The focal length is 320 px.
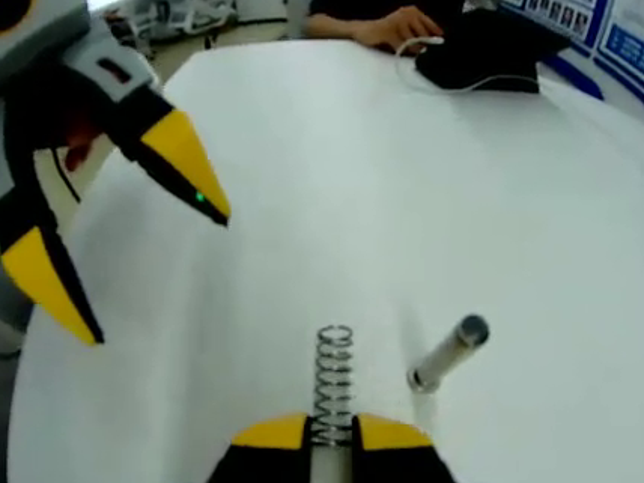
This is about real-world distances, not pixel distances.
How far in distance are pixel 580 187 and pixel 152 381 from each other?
380 millimetres

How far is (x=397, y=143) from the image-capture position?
25.3cm

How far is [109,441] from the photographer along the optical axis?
0.107 meters

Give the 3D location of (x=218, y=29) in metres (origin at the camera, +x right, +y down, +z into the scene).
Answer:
(-0.839, -1.735, 2.056)

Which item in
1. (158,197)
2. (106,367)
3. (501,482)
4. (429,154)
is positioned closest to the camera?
(501,482)

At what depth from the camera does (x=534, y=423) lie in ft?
0.374

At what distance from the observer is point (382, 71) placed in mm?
366

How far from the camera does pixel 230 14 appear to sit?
1.981 meters

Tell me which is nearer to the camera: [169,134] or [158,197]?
[169,134]

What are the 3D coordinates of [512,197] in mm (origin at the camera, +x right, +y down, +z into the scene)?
(149, -37, 217)

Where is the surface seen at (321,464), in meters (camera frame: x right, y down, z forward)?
(-0.001, 0.094, 0.110)

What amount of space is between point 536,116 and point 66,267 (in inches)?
18.90

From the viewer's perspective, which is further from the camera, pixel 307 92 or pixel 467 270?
pixel 307 92

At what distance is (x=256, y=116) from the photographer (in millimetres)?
281

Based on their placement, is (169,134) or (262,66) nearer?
(169,134)

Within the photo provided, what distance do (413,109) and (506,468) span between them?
312mm

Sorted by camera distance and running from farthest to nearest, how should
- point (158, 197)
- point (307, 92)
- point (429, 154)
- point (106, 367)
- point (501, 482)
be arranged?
point (307, 92)
point (429, 154)
point (158, 197)
point (106, 367)
point (501, 482)

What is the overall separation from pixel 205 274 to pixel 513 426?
0.183 m

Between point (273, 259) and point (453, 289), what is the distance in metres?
0.103

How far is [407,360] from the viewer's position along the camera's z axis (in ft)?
0.461

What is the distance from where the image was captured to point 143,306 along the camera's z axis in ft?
0.513

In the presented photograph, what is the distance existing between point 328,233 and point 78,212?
208 mm

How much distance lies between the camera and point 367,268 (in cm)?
17.4
